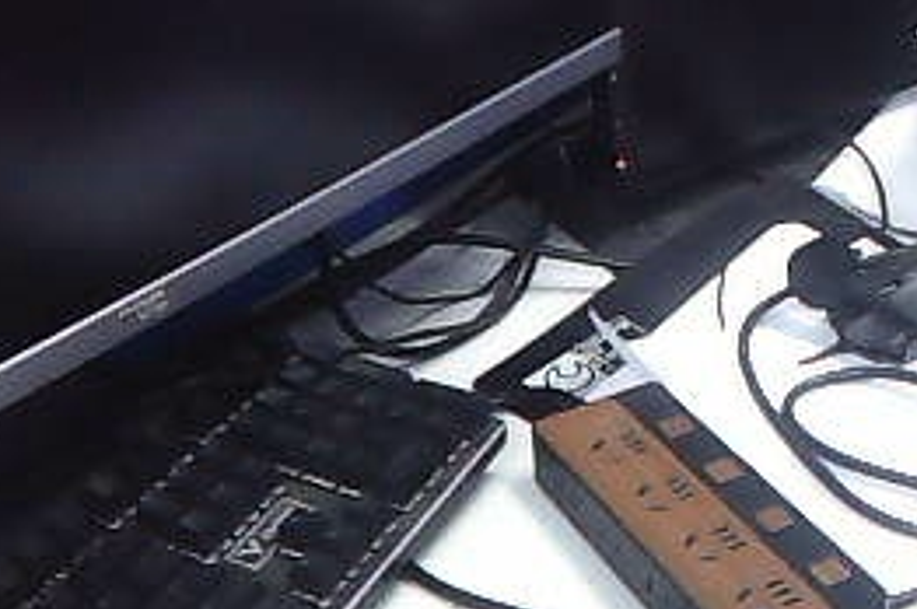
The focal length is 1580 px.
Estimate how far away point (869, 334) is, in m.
0.81
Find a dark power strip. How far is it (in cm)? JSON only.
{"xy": [740, 579], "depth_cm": 63.9}
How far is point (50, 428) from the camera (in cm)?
73.5
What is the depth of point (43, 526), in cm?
66.7
